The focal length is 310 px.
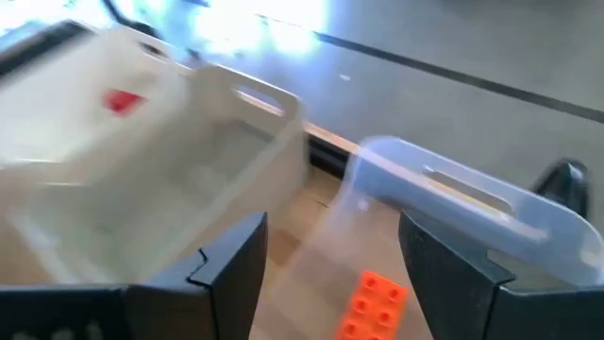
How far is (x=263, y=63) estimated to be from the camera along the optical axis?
1931 millimetres

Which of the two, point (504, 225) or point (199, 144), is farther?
point (199, 144)

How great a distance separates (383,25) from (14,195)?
2113mm

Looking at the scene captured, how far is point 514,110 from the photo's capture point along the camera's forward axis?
4.629 ft

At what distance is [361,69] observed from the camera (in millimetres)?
1763

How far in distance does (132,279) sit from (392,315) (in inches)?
8.50

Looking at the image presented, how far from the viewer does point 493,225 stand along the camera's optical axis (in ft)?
0.67

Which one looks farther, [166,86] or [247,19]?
[247,19]

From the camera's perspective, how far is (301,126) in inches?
9.23

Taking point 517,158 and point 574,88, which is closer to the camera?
point 517,158

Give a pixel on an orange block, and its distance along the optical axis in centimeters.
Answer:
(377, 301), 19.4 centimeters

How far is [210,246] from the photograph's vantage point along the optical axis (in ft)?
0.25

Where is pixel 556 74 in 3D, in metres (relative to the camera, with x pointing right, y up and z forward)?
(1.245, 0.486, 1.516)

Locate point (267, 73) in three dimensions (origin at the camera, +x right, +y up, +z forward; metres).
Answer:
(-0.246, 0.600, 1.872)

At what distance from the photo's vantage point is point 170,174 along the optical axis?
318mm

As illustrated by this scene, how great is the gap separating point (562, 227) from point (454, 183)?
6.0cm

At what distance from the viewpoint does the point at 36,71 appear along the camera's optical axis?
336mm

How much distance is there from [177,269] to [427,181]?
0.609ft
